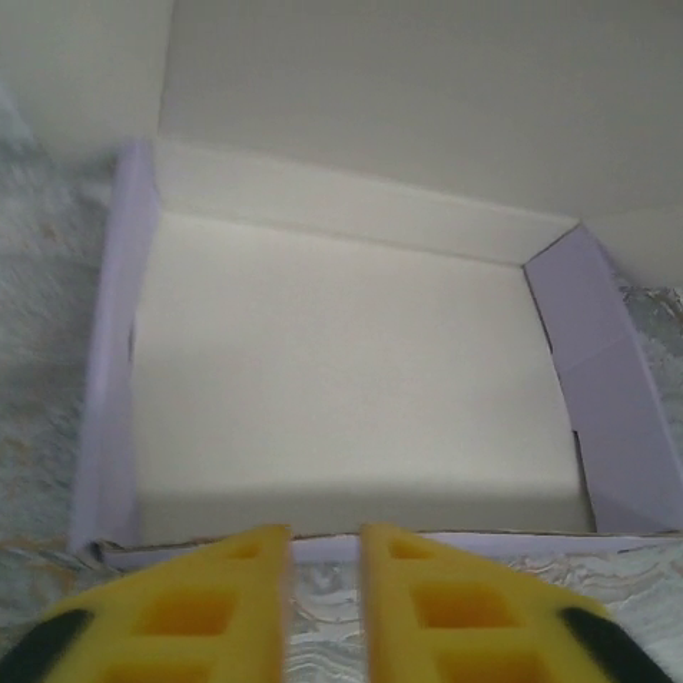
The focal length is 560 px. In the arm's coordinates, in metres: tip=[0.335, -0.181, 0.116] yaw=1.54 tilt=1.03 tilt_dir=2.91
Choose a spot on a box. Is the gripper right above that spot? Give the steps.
Box: at (637, 490)
Going straight down, the gripper lands at: (223, 616)
Error right in the picture ≈ 0.155 m
Error up in the picture ≈ 0.047 m
Picture right, in the arm's axes = (cos(yaw), sin(yaw)) = (cos(1.54), sin(1.54)) = (0.031, 1.000)
Picture up, in the arm's axes = (-sin(yaw), cos(yaw)) = (-1.000, 0.031)
Move = error right * picture right + error up * picture up = 0.155 * (0.031, 1.000) + 0.047 * (-1.000, 0.031) = (-0.042, 0.156) m
Target = tip + move = (0.335, -0.181) + (-0.042, 0.156) = (0.293, -0.025) m
Length of the move = sqrt((-0.042)^2 + 0.156^2) = 0.162 m
Lined up (within 0.02 m)? 0.162 >= 0.02, so no
